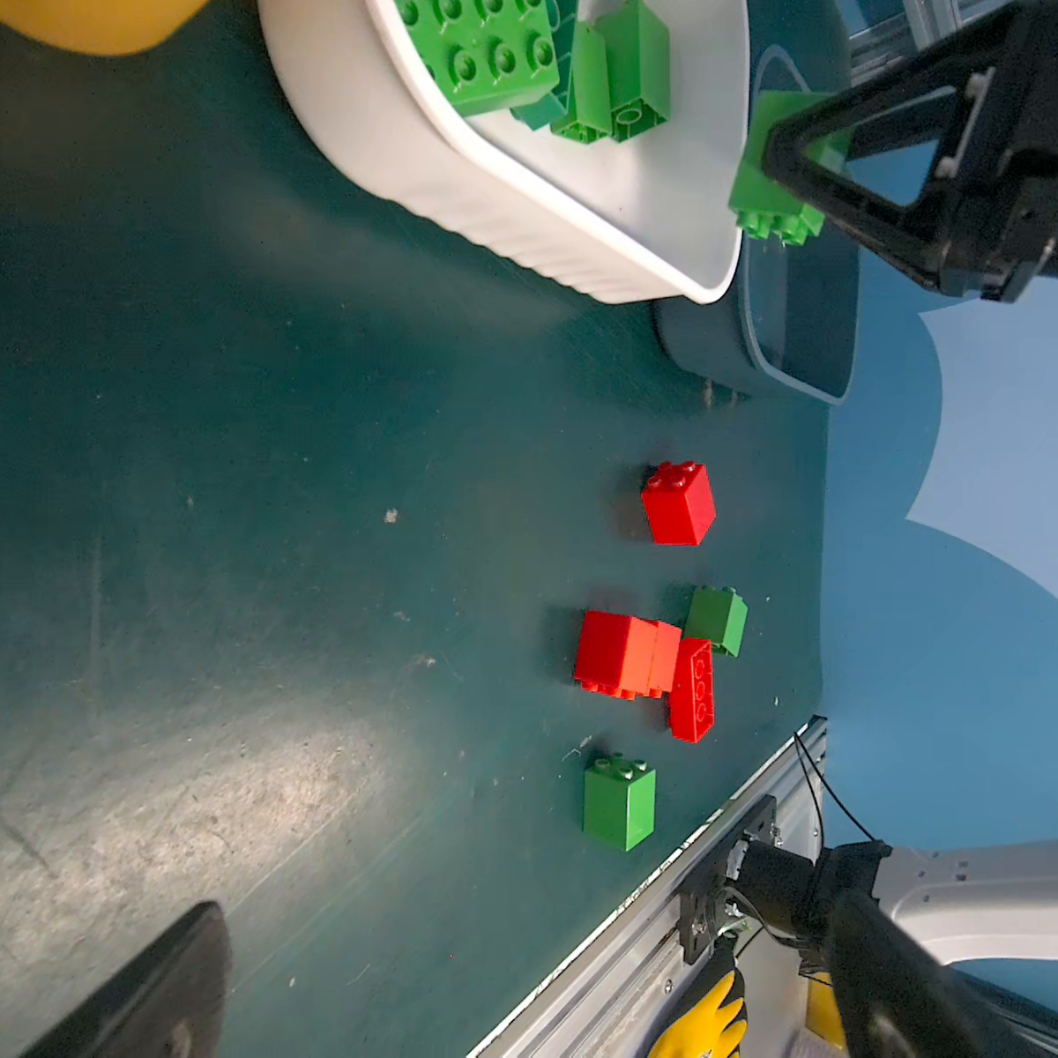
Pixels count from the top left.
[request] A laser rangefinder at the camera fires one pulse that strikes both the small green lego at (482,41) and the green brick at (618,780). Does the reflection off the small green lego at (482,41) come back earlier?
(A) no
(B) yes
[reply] B
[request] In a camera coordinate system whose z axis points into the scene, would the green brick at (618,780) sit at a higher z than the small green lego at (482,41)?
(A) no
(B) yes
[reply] B
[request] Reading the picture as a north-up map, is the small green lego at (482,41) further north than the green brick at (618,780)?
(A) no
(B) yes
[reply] B
